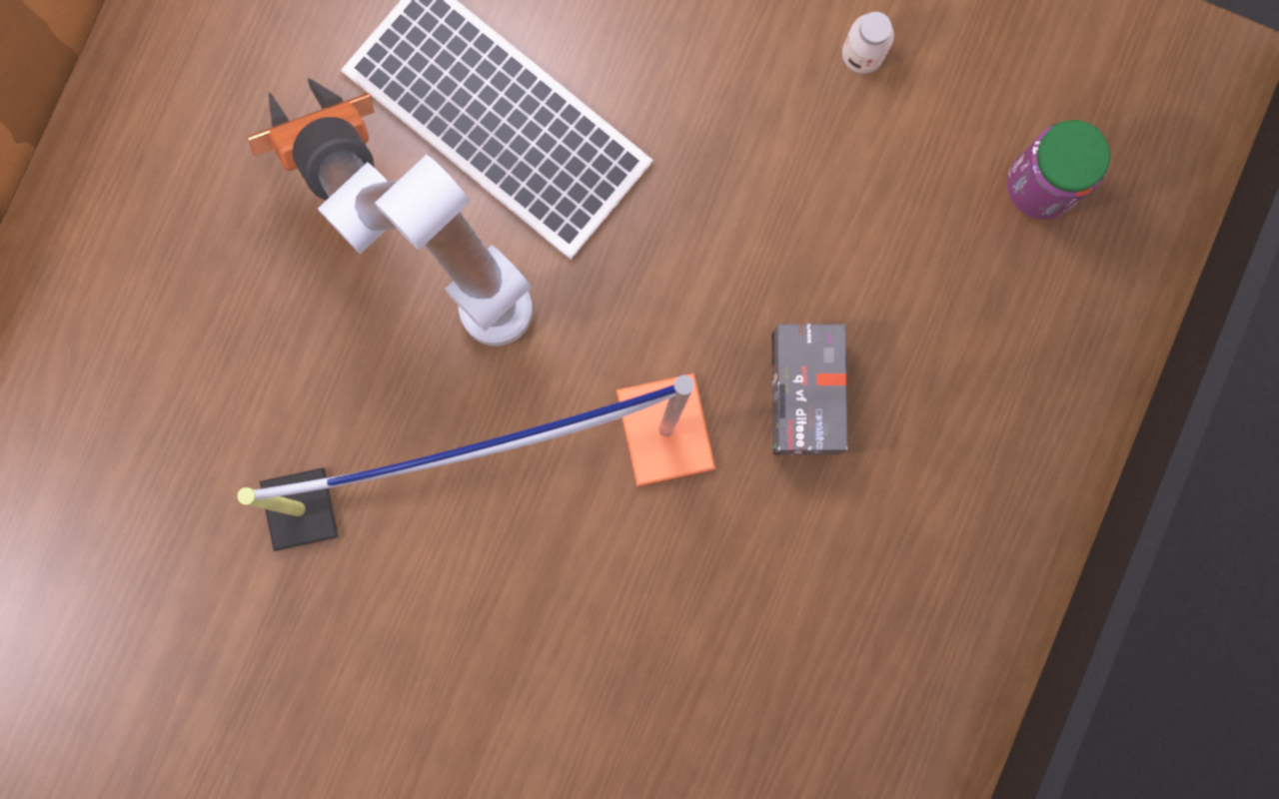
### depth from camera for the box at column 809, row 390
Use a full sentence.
The z-distance from the camera to the box at column 809, row 390 is 1.88 meters.

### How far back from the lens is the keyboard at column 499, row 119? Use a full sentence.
The estimated depth of the keyboard at column 499, row 119 from the camera is 1.96 meters.

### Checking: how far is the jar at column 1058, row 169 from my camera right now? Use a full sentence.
The distance from the camera to the jar at column 1058, row 169 is 1.84 meters.

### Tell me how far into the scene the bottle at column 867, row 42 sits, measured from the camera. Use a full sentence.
The camera is separated from the bottle at column 867, row 42 by 1.91 meters.

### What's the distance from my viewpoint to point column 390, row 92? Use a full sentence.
From the viewpoint of this photo, point column 390, row 92 is 1.96 meters away.

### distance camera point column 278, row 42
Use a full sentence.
From the viewpoint of this photo, point column 278, row 42 is 1.98 meters away.

